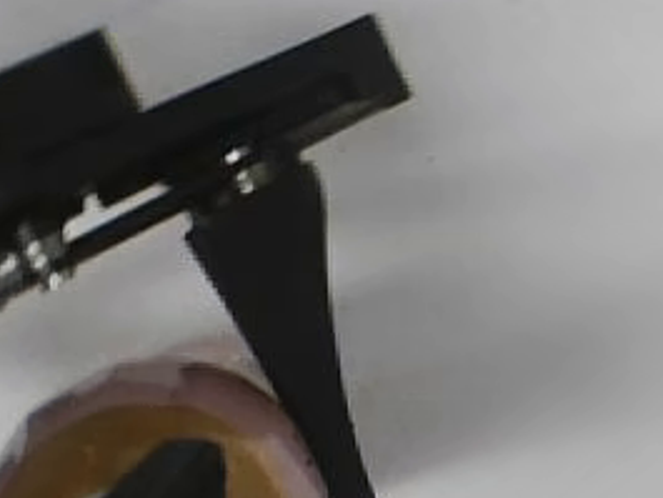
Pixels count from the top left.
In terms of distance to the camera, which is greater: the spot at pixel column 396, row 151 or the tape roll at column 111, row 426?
the spot at pixel column 396, row 151
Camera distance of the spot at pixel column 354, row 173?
about 39.7 cm
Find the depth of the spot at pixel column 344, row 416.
about 24.0 cm
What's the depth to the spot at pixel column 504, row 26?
about 40.3 cm
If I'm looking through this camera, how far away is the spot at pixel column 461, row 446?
about 39.3 cm
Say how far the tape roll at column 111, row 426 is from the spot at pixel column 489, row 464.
about 19.6 cm
